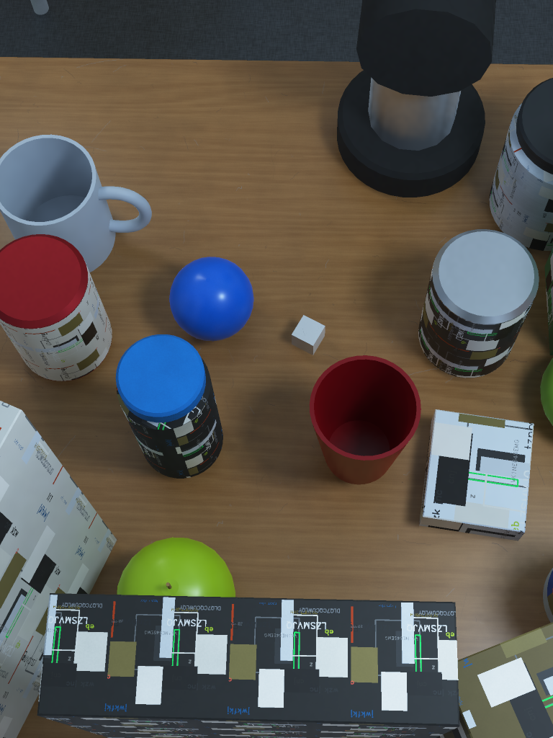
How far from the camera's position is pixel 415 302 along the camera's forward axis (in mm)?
864

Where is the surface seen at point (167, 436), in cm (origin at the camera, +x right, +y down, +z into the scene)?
(-7.2, 4.5, 71.5)

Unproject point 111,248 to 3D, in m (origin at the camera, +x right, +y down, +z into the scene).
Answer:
(-0.136, -0.099, 0.886)

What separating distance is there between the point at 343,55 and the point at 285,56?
10.4 cm

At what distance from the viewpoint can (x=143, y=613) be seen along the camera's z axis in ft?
1.64

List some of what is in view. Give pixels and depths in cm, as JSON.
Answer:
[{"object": "box", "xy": [477, 475], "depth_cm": 78.1}, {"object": "can", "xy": [477, 302], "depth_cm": 74.1}]

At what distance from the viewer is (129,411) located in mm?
705

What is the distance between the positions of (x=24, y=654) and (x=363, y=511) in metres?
0.26

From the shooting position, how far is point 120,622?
50.0cm

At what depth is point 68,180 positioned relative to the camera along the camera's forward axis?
2.894 feet

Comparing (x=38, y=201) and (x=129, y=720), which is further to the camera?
(x=38, y=201)

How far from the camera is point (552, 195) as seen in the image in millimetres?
796

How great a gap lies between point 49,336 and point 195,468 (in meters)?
0.14

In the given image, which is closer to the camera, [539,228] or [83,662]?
[83,662]

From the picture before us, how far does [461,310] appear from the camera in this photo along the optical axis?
74.0 cm

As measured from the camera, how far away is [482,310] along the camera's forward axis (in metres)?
0.74

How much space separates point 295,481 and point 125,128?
0.35 meters

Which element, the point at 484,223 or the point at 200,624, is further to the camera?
the point at 484,223
